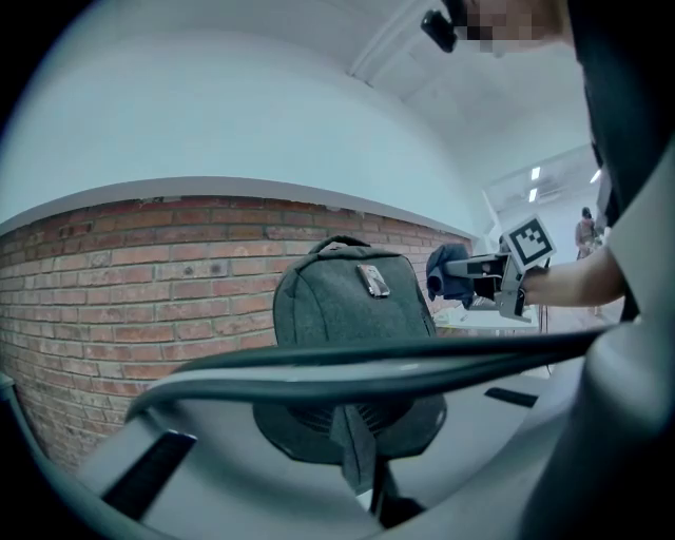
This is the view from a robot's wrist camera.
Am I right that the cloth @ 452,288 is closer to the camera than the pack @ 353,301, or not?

Nope.

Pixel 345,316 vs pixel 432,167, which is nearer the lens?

Pixel 345,316, I think.

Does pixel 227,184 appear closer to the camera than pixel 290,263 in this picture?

Yep.

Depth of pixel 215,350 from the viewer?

I'd say 361 millimetres.

